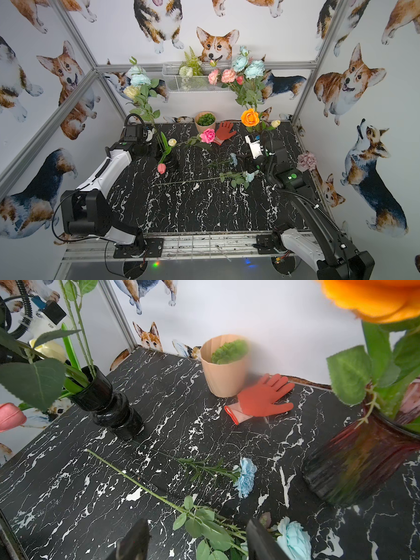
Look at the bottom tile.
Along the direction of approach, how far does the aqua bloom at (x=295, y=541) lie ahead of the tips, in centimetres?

The aqua bloom at (x=295, y=541) is 9.5cm ahead.

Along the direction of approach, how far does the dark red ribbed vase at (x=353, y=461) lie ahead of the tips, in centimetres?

The dark red ribbed vase at (x=353, y=461) is 13.0cm ahead.

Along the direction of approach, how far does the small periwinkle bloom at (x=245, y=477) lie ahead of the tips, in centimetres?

The small periwinkle bloom at (x=245, y=477) is 20.8cm ahead.

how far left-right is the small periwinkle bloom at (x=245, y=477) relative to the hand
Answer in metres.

Roughly 0.096m right.

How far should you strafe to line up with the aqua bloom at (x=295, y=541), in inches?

5.7in right, roughly.

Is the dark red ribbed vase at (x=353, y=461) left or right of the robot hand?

The answer is right.

